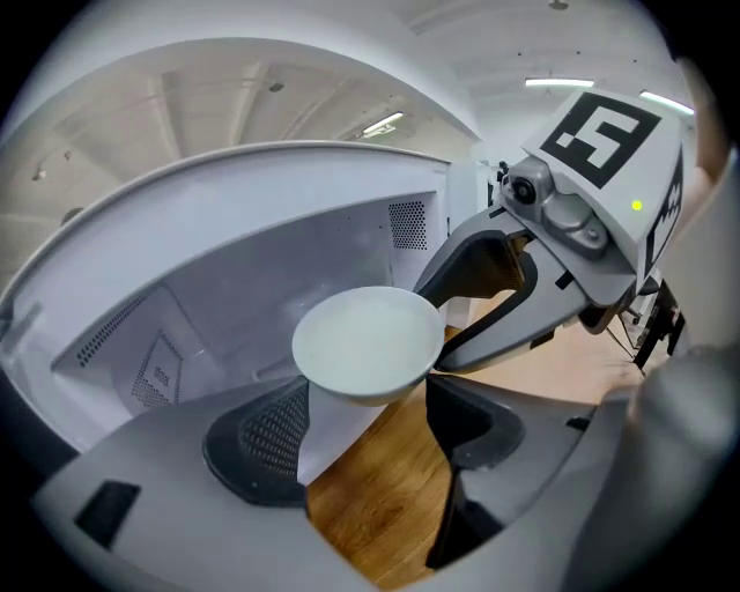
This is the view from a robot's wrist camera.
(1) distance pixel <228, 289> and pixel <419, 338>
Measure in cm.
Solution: approx. 32.6cm
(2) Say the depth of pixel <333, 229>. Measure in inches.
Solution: approx. 11.8in
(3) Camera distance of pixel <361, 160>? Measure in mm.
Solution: approx. 84mm
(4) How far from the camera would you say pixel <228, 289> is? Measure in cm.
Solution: approx. 26.2cm
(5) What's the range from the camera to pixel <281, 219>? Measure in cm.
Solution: approx. 6.5cm
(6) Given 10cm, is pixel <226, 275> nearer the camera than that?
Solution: no
